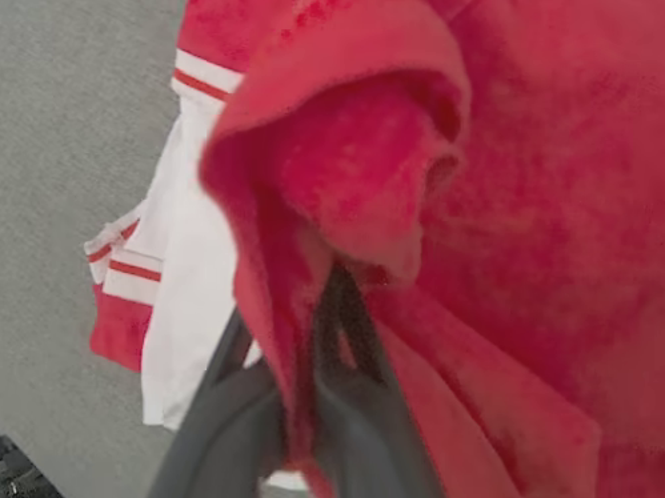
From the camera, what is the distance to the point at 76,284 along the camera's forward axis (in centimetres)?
27.5

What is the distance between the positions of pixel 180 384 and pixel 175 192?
0.224ft

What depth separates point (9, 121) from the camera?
0.297 m

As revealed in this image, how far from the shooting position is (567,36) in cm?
11.4

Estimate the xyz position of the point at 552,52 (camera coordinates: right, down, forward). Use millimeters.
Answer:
(38, -34, 114)

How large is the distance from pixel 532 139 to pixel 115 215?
0.197 meters

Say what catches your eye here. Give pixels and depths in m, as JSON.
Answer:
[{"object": "garment", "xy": [639, 153], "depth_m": 0.117}]

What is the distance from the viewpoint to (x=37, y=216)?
0.287 metres

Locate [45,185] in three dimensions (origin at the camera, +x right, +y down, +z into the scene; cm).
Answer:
(-12.8, -2.8, 28.5)

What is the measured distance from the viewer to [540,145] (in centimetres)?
11.5

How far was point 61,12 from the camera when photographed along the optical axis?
0.287 metres

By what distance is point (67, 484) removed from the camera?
0.278m

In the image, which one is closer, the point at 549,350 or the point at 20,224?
the point at 549,350

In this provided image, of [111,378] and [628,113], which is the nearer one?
[628,113]

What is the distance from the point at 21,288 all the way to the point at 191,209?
111 mm

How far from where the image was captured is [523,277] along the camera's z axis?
0.384ft

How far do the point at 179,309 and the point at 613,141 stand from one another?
0.531ft
